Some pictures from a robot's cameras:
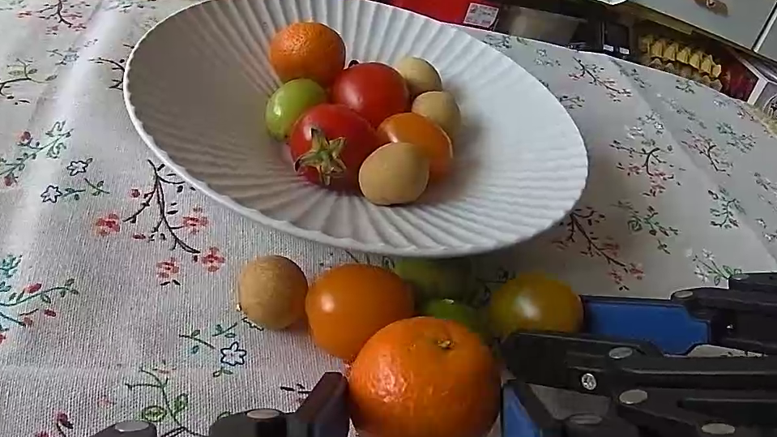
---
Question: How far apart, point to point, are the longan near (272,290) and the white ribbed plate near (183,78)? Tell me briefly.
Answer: Looks like 4.6in.

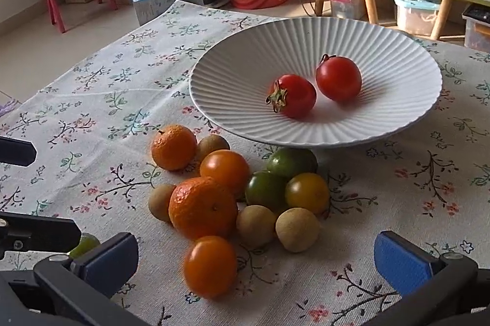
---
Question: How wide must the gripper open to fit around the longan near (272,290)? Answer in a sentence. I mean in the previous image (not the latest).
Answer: I'd estimate 0.9in.

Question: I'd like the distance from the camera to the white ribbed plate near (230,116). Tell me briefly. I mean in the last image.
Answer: Somewhere near 10.4in.

